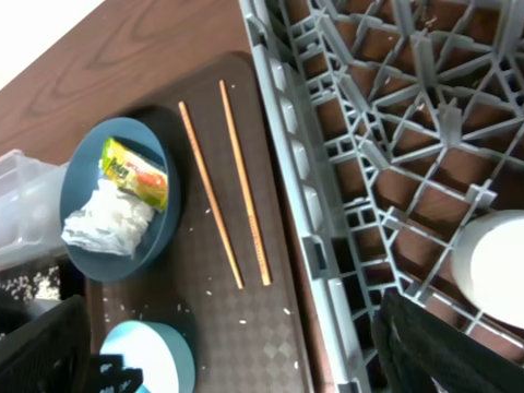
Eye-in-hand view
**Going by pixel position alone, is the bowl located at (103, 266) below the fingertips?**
No

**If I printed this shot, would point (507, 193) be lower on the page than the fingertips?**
No

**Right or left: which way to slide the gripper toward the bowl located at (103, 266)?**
left

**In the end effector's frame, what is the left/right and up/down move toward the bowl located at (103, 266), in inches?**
left by 6.3 / down by 7.8

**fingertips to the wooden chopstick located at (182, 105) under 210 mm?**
No

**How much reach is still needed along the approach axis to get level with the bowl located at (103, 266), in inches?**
11.7

